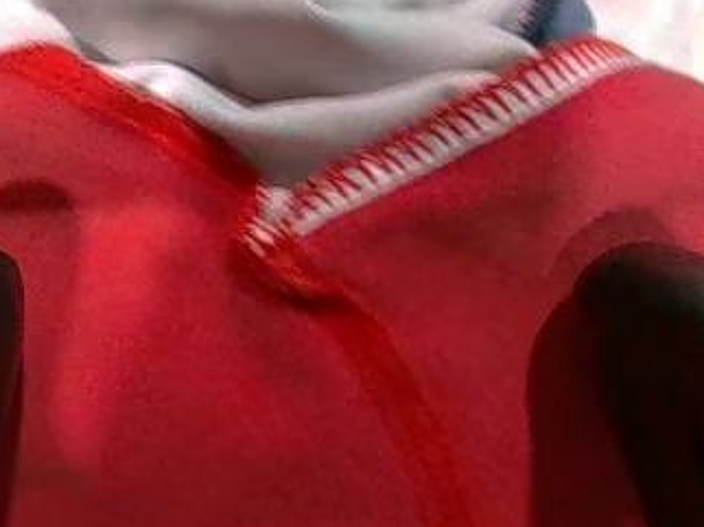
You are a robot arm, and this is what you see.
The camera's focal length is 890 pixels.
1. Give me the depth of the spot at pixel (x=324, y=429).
Its depth is about 10.5 centimetres.
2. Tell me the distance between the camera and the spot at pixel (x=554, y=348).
Close to 10.7 centimetres.
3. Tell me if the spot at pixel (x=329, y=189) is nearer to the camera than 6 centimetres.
no
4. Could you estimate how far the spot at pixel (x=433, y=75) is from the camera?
Looks like 12.2 centimetres.
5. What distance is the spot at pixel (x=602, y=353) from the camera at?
It's roughly 10.1 centimetres from the lens.
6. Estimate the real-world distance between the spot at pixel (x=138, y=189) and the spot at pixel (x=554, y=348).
Around 5.6 centimetres.
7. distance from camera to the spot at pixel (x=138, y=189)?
Roughly 11.4 centimetres.
